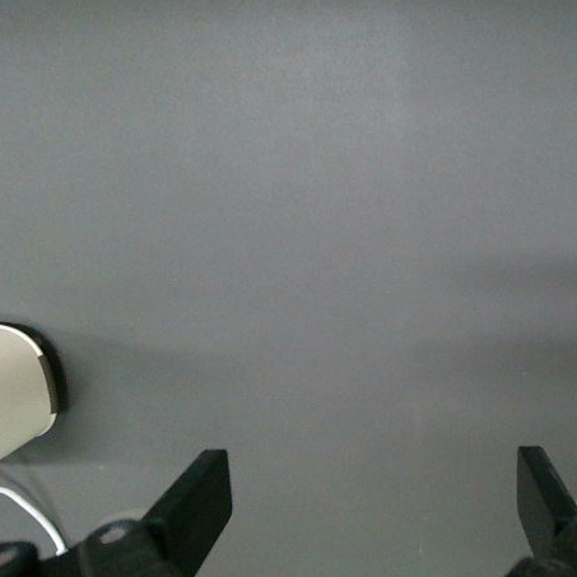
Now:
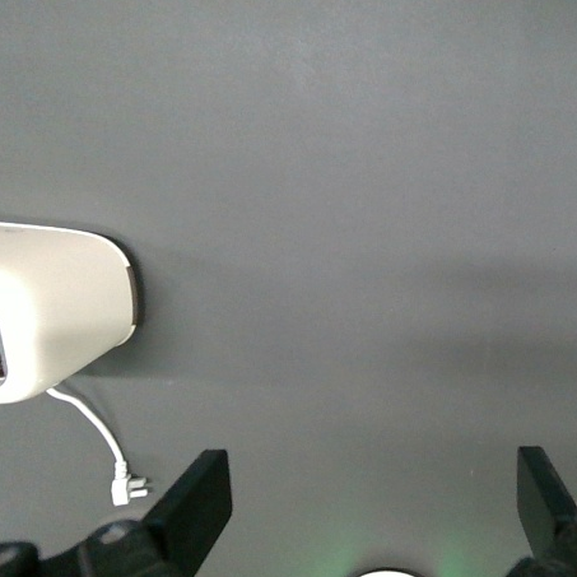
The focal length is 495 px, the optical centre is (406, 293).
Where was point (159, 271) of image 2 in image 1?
[75, 357]
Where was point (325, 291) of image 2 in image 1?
[239, 365]
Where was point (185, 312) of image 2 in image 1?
[105, 396]
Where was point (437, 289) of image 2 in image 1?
[353, 356]
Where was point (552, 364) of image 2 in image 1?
[489, 427]
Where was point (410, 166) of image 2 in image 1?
[306, 230]
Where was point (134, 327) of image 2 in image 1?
[55, 416]
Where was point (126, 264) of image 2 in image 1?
[38, 353]
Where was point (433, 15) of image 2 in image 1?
[306, 74]
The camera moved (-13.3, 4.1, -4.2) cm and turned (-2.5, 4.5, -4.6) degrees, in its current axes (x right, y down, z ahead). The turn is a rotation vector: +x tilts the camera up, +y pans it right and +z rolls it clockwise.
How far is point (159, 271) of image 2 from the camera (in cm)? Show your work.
In image 1: (75, 357)
Lens distortion: small
Without the rotation = (75, 357) rotated by (2.5, -4.5, 4.6) degrees = (13, 308)
Shift in x = 13 - 159 = -146 px
Pixels from centre = 13 - 406 = -393 px
Depth = (focal length * move right - pixels from centre * move ahead) / shift = (495 * (-13.3) - (-393) * (-4.2)) / (-146) = (-6583.5 - 1650.6) / (-146) = -8234.1 / (-146) = 56.4 cm
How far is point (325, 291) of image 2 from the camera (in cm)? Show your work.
In image 1: (239, 365)
Lens distortion: small
Without the rotation = (239, 365) rotated by (2.5, -4.5, 4.6) degrees = (191, 329)
Shift in x = 191 - 325 = -134 px
Pixels from centre = 191 - 406 = -215 px
Depth = (focal length * move right - pixels from centre * move ahead) / shift = (495 * (-13.3) - (-215) * (-4.2)) / (-134) = (-6583.5 - 903) / (-134) = -7486.5 / (-134) = 55.9 cm
